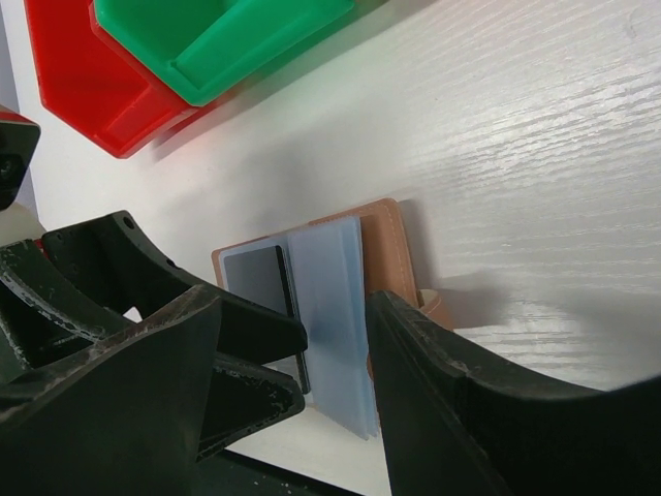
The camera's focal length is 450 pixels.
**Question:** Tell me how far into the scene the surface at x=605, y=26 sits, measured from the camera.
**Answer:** It's about 14.4cm away.

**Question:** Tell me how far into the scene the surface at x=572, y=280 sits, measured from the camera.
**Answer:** It's about 15.9cm away.

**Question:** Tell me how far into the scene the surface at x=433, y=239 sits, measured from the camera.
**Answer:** It's about 19.4cm away.

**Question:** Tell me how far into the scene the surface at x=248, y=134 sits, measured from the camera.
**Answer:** It's about 27.0cm away.

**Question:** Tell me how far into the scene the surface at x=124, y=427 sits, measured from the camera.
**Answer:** It's about 6.9cm away.

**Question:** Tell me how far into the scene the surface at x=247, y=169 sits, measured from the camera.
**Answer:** It's about 27.4cm away.

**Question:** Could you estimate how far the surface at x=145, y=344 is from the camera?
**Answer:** Looks like 8.9cm.

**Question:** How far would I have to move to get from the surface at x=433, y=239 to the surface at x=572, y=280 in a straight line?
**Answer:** About 5.5cm, straight-line.

